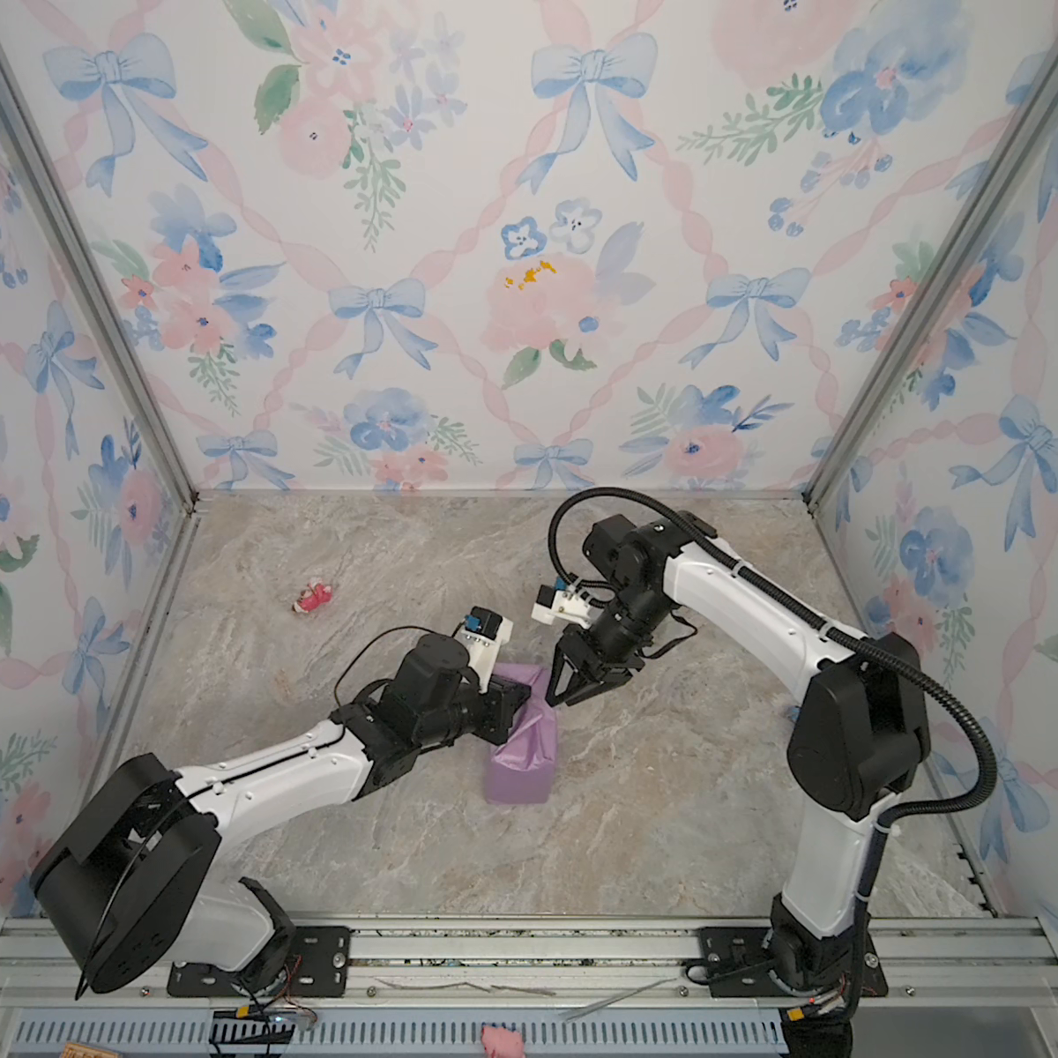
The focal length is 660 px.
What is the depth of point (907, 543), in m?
1.038
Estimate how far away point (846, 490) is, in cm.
120.5
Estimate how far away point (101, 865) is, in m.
0.451
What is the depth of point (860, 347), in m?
1.057
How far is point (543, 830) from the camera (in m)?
0.855
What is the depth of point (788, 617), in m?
0.556
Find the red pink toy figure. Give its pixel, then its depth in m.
(314, 594), 1.062 m
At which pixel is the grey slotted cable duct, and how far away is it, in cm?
(171, 1032), 71.4 cm
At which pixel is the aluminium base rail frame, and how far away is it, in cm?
(997, 966), 77.4 cm
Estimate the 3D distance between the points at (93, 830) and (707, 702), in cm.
81.3
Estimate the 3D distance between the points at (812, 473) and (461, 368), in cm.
70.9
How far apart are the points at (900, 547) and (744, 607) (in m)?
0.663
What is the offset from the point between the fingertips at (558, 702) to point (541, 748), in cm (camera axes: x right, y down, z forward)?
-2.5, 4.8, -3.6
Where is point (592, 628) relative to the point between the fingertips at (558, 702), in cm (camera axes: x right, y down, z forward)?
3.4, -9.6, -4.3
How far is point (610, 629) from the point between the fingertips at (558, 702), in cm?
13.0
